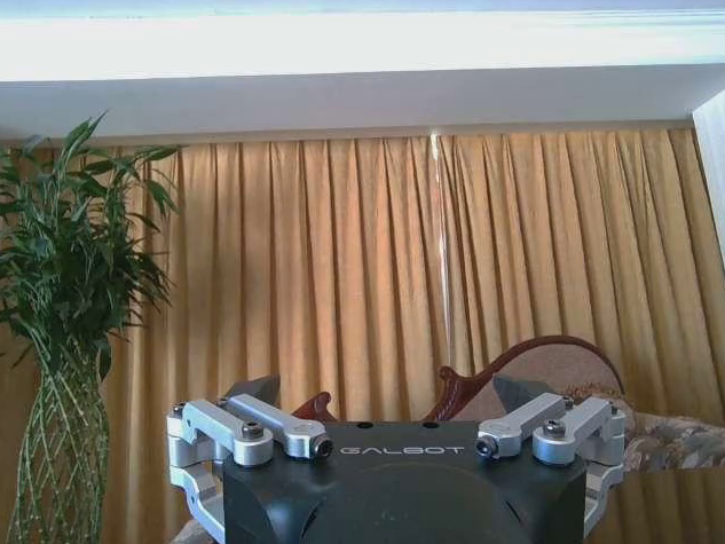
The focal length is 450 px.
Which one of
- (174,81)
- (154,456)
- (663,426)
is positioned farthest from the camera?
(154,456)

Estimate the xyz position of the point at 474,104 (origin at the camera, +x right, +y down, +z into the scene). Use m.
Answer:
(0.575, -0.857, 2.309)

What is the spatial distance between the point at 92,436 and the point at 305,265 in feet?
4.368

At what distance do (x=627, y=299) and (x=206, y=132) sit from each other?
2626mm

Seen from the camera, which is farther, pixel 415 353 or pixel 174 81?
pixel 415 353

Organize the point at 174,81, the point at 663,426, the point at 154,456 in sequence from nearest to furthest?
1. the point at 663,426
2. the point at 174,81
3. the point at 154,456

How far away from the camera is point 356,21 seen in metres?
1.971

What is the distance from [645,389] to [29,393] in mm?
3403

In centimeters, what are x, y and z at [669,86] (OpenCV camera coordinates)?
(151.4, -91.6, 220.6)

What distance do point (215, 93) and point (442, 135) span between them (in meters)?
1.384

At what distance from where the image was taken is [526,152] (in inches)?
112.12

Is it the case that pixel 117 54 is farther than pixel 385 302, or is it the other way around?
pixel 385 302

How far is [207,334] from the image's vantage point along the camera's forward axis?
2521 millimetres

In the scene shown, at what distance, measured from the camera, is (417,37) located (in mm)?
1979

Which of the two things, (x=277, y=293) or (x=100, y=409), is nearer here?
(x=100, y=409)

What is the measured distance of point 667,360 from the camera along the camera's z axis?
2638 mm

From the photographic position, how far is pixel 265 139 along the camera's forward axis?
2.712 meters

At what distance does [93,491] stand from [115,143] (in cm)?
182.1

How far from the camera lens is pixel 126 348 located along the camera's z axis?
247.4cm

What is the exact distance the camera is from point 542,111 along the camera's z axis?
241.9cm

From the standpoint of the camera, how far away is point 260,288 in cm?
258.7

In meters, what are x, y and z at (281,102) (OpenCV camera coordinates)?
(-0.392, -0.818, 2.182)

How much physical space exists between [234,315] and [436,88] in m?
1.604
